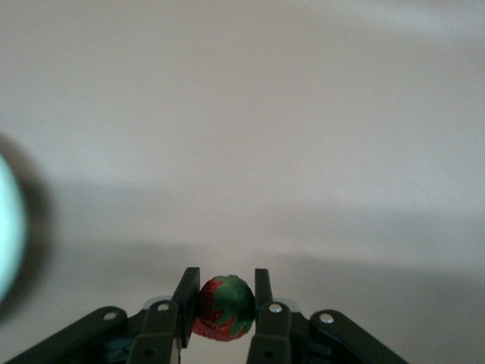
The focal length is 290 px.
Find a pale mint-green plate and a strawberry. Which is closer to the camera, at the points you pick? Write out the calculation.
Pale mint-green plate: pixel (12, 208), depth ~ 23.6 cm
Strawberry: pixel (224, 318), depth ~ 13.7 cm
Depths: 13.7 < 23.6
Closer to the camera: strawberry
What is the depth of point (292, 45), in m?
0.270
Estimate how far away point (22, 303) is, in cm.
25.6
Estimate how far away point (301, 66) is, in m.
0.269
